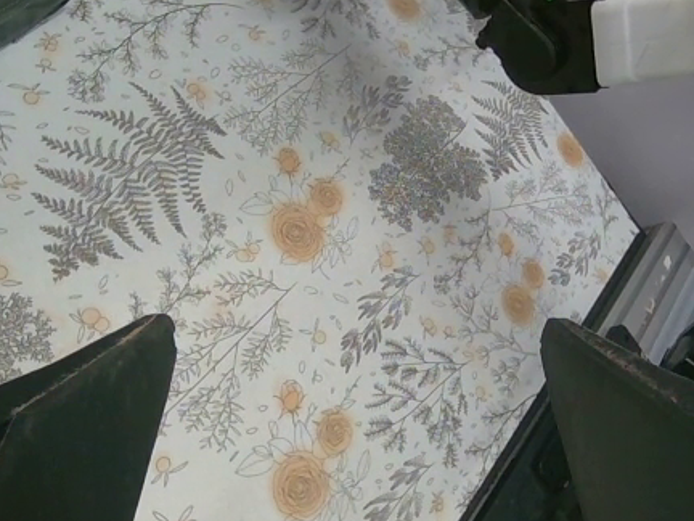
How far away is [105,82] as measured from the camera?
1.349ft

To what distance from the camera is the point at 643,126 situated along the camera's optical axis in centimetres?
68.4

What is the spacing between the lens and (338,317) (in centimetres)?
45.1

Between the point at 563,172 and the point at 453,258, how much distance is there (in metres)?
0.206

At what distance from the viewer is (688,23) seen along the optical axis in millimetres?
343

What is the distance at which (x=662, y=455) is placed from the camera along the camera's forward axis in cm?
9.0

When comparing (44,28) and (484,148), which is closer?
(44,28)

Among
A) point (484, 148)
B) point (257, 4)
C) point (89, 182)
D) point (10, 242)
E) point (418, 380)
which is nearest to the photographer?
point (10, 242)

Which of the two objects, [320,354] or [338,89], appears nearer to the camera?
[320,354]

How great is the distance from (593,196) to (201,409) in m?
0.484

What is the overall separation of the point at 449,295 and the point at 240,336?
187 millimetres

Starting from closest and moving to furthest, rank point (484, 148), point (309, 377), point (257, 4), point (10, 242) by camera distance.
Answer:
point (10, 242) < point (309, 377) < point (257, 4) < point (484, 148)

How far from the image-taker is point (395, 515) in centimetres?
42.7

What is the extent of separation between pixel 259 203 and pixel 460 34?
0.319 meters

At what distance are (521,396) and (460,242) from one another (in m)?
0.139

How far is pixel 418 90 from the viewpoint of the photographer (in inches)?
22.47

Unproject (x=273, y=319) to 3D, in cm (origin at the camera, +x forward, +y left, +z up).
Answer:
(42.4, 4.9, -3.9)

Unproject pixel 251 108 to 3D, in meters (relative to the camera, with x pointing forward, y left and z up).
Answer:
(0.467, 0.070, 0.112)

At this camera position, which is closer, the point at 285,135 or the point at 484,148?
the point at 285,135

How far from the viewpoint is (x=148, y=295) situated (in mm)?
384

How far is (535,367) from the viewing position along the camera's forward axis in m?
0.542

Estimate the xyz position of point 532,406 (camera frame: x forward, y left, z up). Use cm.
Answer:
(52.7, -15.7, -12.3)

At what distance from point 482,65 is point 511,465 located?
387 mm
